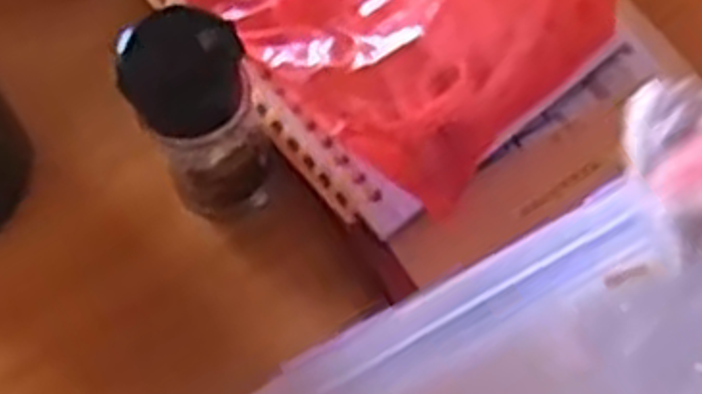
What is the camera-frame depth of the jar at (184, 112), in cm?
44.5
